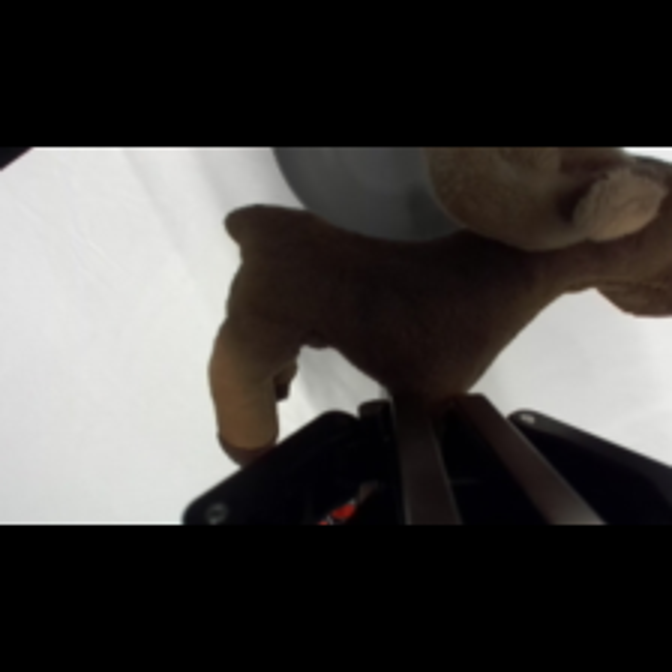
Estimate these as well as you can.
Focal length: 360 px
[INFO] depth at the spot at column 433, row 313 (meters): 0.124
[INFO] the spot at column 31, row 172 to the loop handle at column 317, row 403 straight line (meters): not in view
